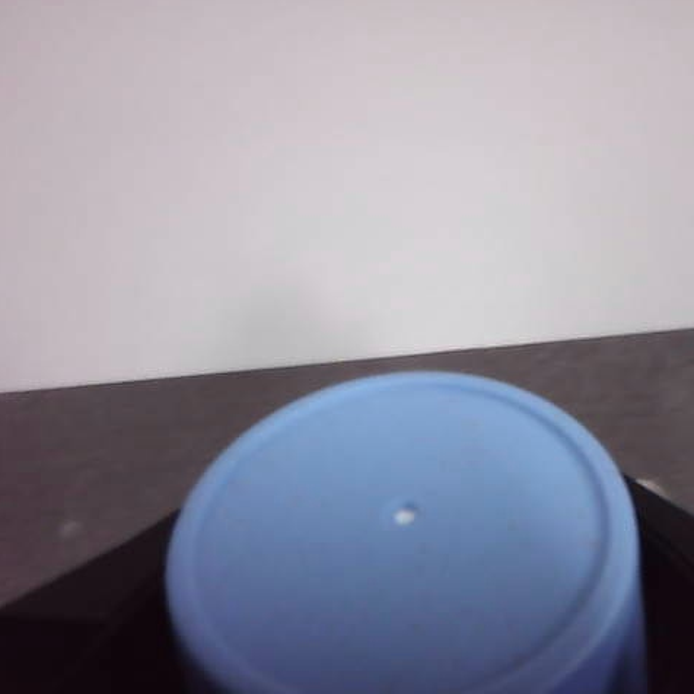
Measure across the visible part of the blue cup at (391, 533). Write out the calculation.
True size ≈ 5.8 cm
Edge pixels: (174, 533), (636, 533)
Size in the image = 636 - 174 = 462 px
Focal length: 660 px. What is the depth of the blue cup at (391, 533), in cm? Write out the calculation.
Distance = focal length · true size / size in the image = 660 · 5.8 / 462 = 8.3 cm
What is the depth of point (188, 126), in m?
0.576
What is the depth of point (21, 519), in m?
0.521
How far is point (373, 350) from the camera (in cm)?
74.5
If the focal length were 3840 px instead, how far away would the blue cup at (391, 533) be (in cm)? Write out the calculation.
Distance = focal length · true size / size in the image = 3840 · 5.8 / 462 = 48.2 cm
